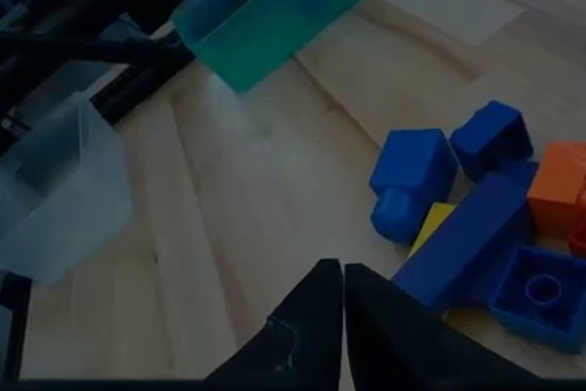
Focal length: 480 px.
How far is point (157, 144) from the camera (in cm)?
49.3
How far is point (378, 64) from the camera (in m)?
0.372
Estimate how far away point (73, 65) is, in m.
0.850
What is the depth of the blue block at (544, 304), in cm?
19.0
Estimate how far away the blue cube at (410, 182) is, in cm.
25.8
